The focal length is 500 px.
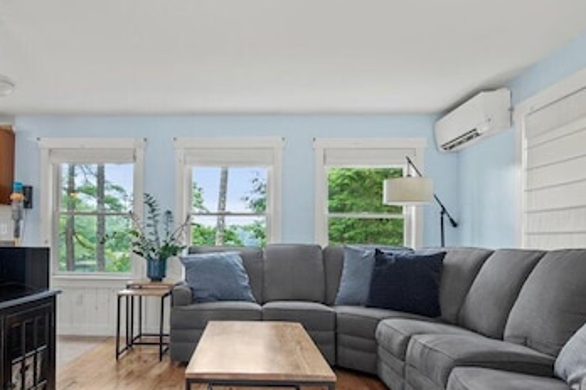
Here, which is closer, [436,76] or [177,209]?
[436,76]

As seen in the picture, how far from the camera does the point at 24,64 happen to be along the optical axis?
376 cm

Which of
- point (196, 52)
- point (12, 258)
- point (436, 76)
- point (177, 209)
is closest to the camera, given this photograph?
point (12, 258)

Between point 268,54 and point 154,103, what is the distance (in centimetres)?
165

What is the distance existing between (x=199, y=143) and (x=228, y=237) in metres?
1.03

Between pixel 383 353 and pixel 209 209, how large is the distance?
257 cm

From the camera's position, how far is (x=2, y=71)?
3.89 metres

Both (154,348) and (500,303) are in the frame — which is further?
(154,348)

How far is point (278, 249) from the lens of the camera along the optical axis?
4.76m

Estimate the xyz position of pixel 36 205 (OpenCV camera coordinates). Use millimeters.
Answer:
(-2746, 115, 5120)

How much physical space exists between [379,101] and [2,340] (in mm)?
3950

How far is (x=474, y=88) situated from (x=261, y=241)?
95.9 inches

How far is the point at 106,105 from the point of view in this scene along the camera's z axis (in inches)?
193

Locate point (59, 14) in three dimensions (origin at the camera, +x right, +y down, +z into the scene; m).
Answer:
(-1.39, -1.07, 2.97)

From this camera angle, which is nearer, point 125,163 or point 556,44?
point 556,44

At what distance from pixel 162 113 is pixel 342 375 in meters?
3.18

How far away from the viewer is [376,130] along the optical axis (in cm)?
541

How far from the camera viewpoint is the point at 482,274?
3.45 meters

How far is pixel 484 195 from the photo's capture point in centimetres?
475

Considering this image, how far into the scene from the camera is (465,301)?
3556mm

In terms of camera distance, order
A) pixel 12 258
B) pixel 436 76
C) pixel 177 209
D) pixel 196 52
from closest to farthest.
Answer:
pixel 12 258 → pixel 196 52 → pixel 436 76 → pixel 177 209

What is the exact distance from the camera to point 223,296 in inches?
164

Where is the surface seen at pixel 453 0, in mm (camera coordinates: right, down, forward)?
(873, -1066, 3018)
